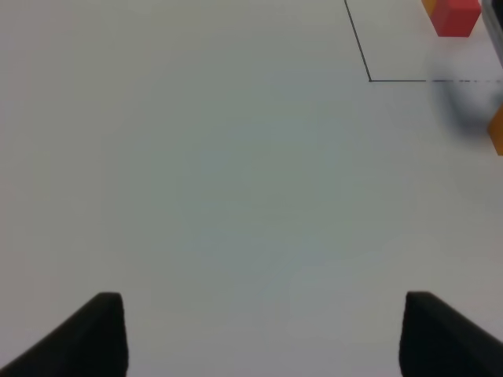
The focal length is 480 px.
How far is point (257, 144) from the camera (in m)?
0.47
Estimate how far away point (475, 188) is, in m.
0.45
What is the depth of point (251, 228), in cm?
40.4
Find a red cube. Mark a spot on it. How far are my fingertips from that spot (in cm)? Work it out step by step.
Where the fingertips would meet: at (269, 307), depth ≈ 12.4 cm
Red cube: at (454, 17), depth ≈ 59.6 cm
Forward = object depth - fingertip depth = 59.6 - 12.4 = 47.2 cm
Right of the fingertips ≈ 24.2 cm
Down from the fingertips ≈ -24.5 cm
Straight-line distance = √(forward² + right² + down²) = √(47.2² + 24.2² + (-24.5)²) = 58.4 cm
